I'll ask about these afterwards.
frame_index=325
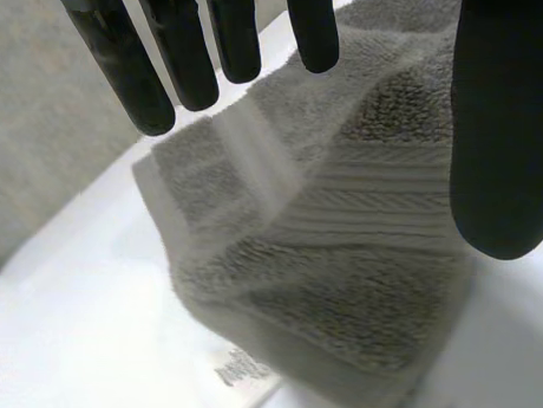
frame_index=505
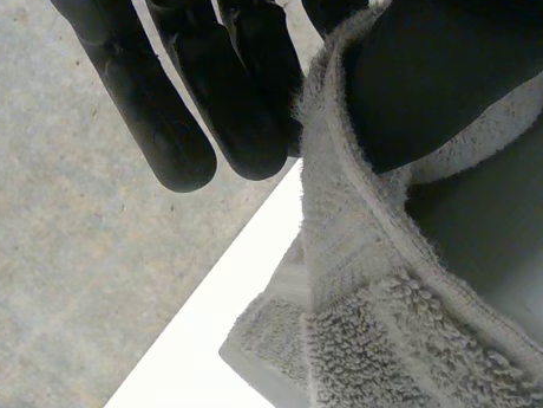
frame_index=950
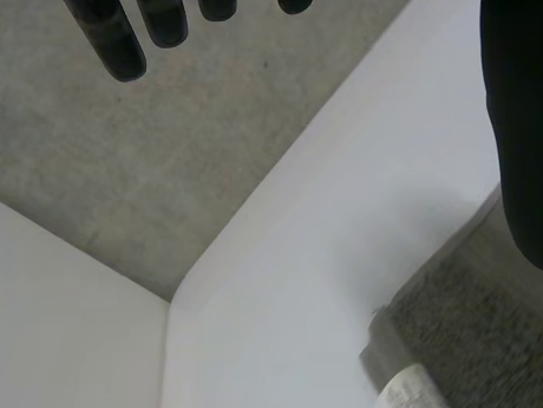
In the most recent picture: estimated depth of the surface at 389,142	42.2 cm
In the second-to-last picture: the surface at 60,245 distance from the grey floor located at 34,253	3.0 cm
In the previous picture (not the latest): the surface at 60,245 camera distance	63.2 cm
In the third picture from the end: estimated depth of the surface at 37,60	59.1 cm
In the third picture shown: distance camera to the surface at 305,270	40.8 cm
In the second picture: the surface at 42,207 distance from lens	62.3 cm
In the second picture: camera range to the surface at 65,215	63.2 cm
